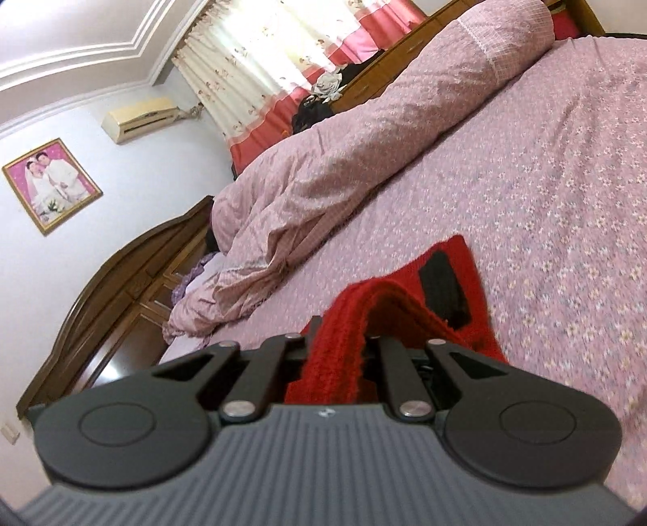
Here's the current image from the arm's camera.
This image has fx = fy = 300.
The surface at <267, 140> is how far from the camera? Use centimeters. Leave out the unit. 268.4
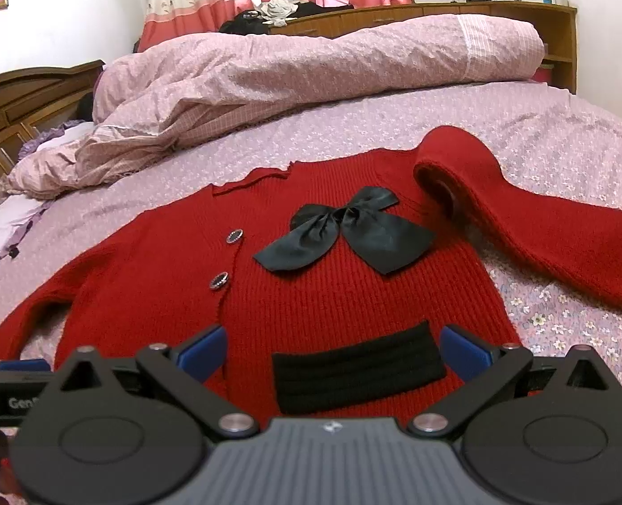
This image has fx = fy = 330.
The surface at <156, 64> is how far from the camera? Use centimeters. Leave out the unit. 108.6
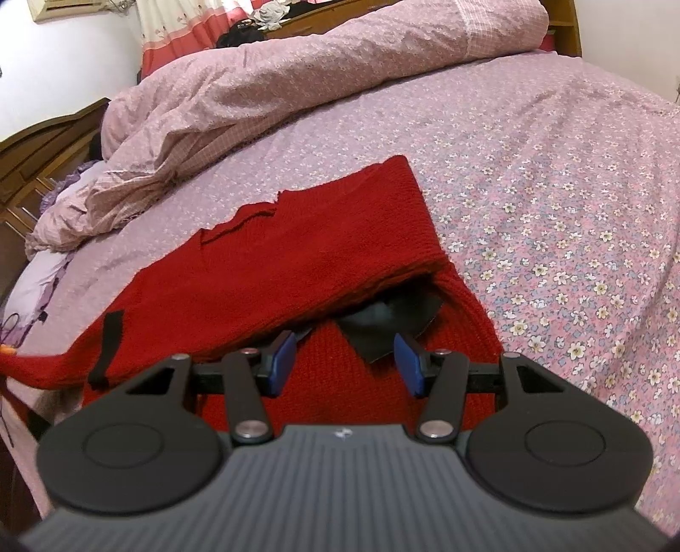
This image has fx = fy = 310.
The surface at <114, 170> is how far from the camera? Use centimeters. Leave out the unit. 65.2
